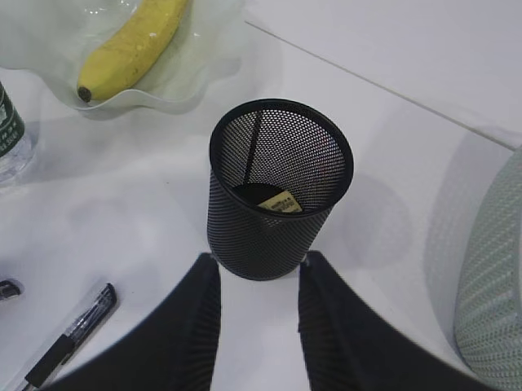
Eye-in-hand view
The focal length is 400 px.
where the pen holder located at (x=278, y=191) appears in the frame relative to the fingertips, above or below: above
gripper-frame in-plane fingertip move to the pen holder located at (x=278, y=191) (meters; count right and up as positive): [+0.02, -0.07]
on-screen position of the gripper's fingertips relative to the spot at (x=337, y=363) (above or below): above
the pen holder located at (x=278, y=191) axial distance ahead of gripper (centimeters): 19
